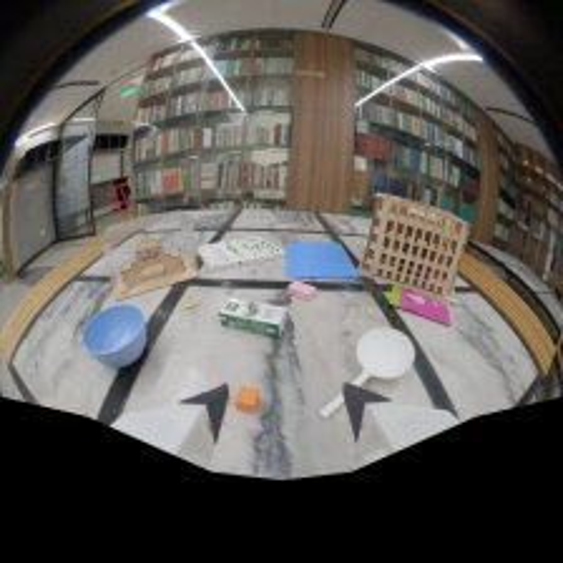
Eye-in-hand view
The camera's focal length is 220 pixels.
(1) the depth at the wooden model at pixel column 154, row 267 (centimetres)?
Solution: 59.7
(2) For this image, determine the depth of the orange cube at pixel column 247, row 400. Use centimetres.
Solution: 27.7
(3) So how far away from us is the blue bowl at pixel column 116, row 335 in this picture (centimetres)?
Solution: 35.9
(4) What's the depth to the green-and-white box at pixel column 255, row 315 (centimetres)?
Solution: 43.4
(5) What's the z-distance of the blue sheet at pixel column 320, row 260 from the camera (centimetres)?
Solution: 77.7
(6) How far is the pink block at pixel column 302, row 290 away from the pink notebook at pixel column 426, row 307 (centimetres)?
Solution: 36.8
